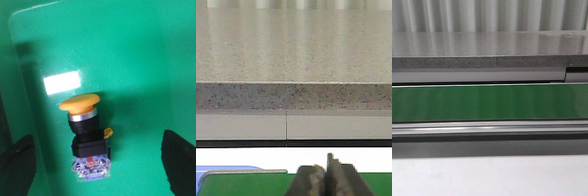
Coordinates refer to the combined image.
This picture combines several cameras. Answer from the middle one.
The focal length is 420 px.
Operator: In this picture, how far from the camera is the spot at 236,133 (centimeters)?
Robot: 59.5
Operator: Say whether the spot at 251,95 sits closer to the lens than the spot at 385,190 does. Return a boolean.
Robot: False
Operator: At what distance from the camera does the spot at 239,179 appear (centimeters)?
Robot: 38.3
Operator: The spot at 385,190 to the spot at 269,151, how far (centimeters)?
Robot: 24.8
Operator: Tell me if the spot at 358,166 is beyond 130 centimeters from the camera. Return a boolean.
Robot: False
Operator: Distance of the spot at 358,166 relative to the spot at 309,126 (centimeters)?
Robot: 9.2
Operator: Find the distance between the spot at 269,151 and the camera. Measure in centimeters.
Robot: 58.4
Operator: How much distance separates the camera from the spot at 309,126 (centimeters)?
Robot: 58.6
